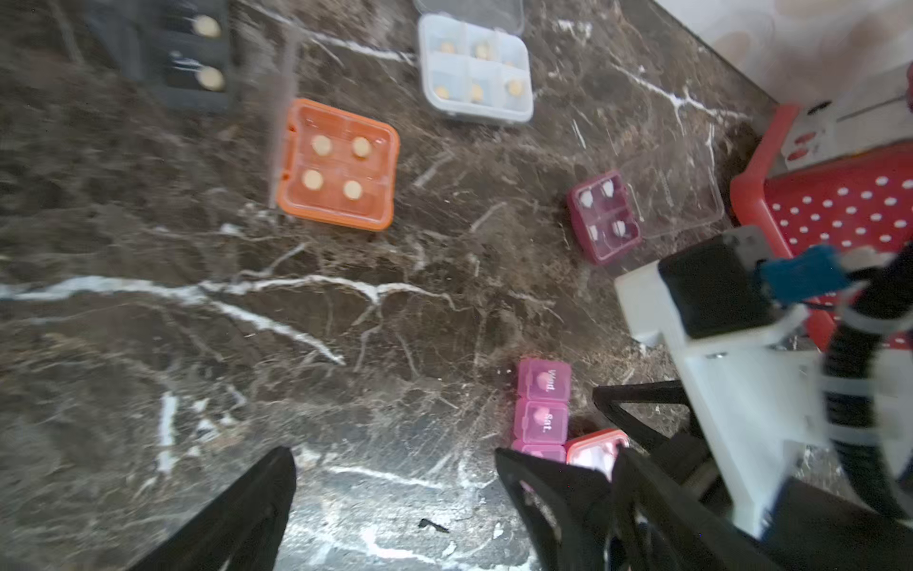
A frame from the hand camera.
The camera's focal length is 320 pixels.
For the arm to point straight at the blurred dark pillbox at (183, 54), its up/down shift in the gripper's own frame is eleven centimetres up.
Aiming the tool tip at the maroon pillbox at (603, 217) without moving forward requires fourteen centimetres right and one centimetre up.
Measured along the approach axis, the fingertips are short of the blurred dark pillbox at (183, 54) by fifteen centimetres.
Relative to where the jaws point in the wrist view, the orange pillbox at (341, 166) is six centimetres up.
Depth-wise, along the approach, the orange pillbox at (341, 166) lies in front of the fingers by sixteen centimetres.
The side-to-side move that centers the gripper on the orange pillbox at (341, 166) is seven centimetres left.
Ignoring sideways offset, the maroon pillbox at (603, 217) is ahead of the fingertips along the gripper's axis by twenty-three centimetres.
